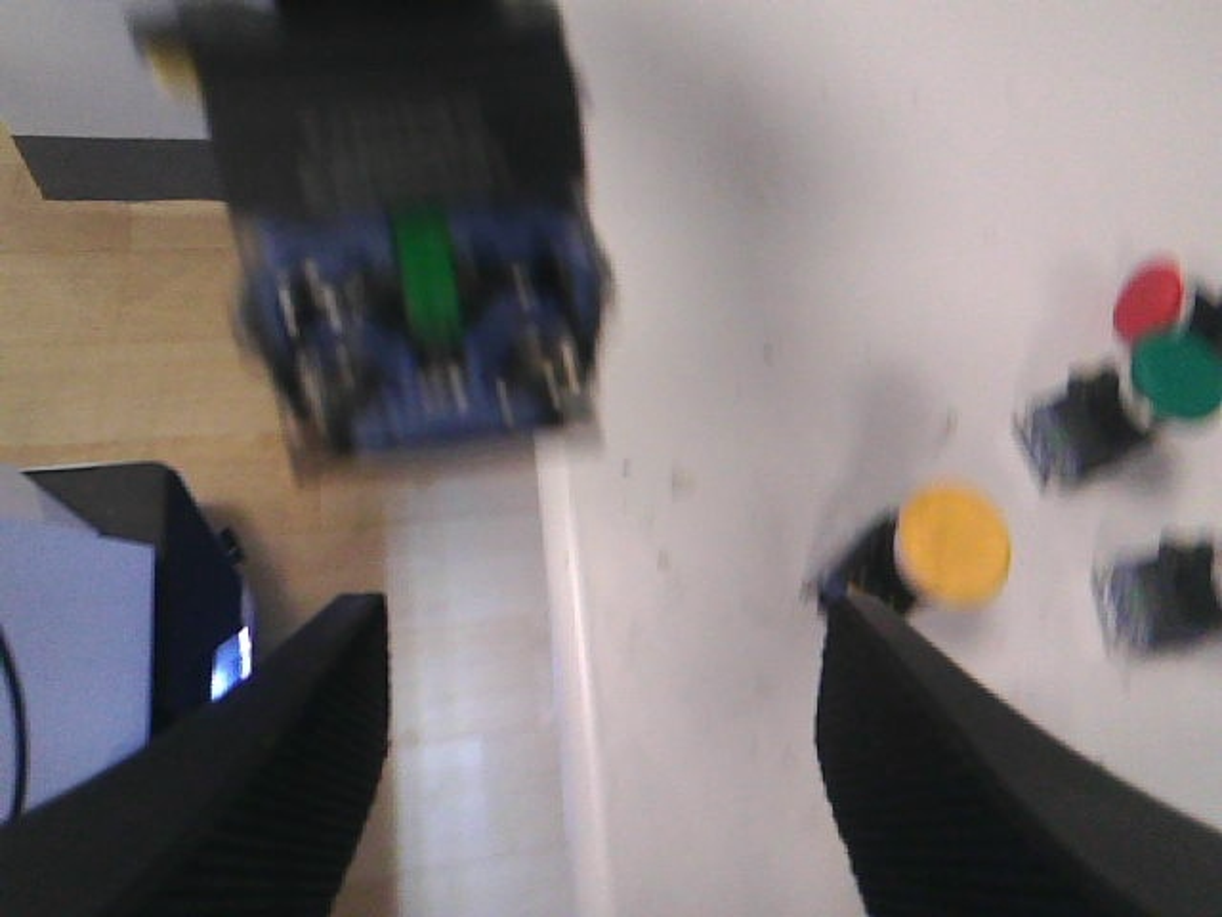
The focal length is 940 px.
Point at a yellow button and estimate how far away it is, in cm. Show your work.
Pixel: (951, 535)
Edges: (952, 484), (952, 604)
Apparent size = 604 - 484 = 120 px
Physical size ≈ 4.2 cm
Distance = focal length * physical size / apparent size = 940 * 4.2 / 120 = 32.9 cm
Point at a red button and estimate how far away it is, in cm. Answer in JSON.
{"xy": [1152, 297], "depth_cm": 41.6}
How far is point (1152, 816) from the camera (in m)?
0.071
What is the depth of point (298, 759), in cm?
8.5
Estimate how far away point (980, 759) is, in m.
0.079
